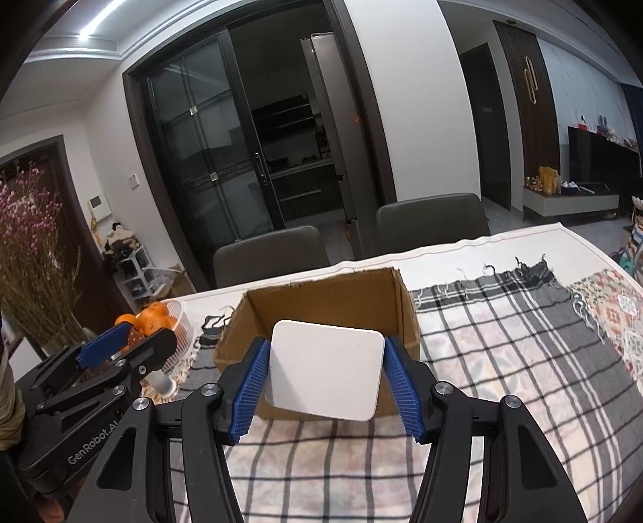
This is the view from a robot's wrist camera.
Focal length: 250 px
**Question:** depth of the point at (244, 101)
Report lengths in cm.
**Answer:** Around 115.2cm.

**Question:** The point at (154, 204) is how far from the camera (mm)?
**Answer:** Depth: 1403mm.

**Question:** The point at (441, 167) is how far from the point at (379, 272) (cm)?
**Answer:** Close to 128.7cm.

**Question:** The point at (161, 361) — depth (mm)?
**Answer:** The camera is 122mm from the point at (161, 361).

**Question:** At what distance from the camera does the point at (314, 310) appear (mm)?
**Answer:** It's roughly 381mm from the lens.

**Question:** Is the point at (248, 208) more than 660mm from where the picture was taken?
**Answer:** Yes

